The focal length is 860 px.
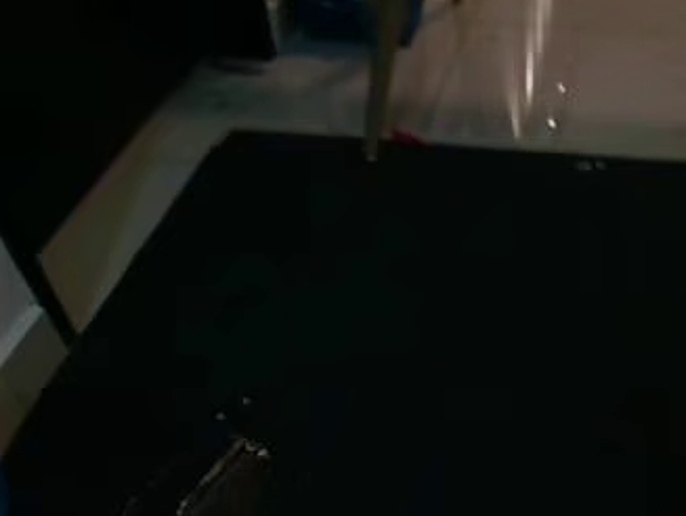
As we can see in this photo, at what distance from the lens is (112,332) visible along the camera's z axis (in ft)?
4.21

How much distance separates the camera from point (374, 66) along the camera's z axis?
1.44m

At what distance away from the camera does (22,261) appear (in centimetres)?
118.1

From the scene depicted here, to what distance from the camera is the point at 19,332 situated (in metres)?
1.18

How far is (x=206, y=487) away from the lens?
9.0 cm
